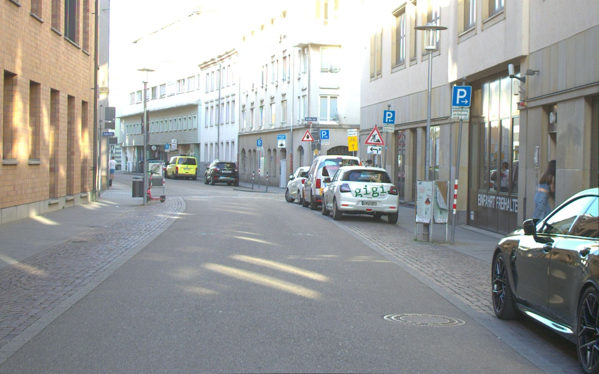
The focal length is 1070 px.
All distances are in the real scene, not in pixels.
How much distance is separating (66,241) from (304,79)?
42114 millimetres

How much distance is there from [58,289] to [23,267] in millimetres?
2581

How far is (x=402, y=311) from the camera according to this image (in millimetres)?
10636

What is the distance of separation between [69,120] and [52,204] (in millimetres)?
3645

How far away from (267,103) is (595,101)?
5442 centimetres

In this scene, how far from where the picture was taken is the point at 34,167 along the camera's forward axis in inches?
1049

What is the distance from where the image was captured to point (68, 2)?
3160 cm

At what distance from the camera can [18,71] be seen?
82.6 feet

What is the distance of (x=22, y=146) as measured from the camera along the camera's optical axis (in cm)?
2569

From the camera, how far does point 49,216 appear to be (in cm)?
2674

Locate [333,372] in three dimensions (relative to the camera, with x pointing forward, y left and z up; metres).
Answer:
(7.42, -0.25, -1.31)

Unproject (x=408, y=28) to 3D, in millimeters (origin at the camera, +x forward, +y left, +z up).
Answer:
(39832, -4130, 5726)

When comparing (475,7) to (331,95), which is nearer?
(475,7)

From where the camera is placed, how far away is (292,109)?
64992mm

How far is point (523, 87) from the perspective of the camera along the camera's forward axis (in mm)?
22910

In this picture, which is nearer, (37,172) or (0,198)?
(0,198)

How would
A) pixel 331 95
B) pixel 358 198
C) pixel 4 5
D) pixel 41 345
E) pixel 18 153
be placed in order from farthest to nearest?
pixel 331 95, pixel 358 198, pixel 18 153, pixel 4 5, pixel 41 345

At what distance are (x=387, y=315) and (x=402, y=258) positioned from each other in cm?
623

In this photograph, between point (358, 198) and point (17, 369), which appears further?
point (358, 198)

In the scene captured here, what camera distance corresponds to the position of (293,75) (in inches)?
2545

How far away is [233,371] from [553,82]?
15501 mm

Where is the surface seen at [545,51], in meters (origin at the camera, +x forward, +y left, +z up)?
(22.35, -5.18, 2.74)

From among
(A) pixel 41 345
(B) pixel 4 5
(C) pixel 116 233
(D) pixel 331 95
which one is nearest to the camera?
(A) pixel 41 345
